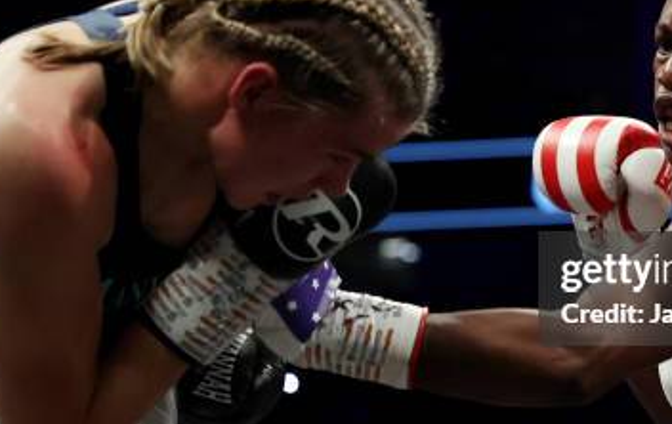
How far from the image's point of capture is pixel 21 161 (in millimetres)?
1550

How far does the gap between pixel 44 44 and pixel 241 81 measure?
0.72 feet

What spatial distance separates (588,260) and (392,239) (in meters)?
1.94

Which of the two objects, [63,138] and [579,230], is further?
[579,230]

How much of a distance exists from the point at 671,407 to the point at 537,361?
0.41 metres

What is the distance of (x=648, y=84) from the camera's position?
4345 mm

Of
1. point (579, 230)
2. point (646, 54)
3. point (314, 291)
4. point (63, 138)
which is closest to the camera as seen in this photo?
point (63, 138)

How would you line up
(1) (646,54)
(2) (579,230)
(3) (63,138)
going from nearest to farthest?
(3) (63,138), (2) (579,230), (1) (646,54)

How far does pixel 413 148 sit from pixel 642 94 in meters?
0.66

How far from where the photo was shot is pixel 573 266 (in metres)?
2.41

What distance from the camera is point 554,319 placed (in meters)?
2.09

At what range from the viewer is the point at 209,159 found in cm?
171

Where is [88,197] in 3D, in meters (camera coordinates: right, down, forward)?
(-0.24, -0.01, 1.59)

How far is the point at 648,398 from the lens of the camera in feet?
7.93

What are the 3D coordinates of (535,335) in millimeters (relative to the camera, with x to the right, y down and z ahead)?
(263, 163, 2087)

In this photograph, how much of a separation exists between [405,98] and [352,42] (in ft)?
0.31

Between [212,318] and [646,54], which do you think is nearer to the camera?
[212,318]

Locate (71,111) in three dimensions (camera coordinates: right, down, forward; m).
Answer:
(-0.26, -0.10, 1.61)

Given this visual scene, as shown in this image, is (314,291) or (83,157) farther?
(314,291)

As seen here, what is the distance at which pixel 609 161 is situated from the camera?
2.28 m

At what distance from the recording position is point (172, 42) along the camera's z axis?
1.67 metres

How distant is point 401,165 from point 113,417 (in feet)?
8.95

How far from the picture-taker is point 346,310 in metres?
2.05
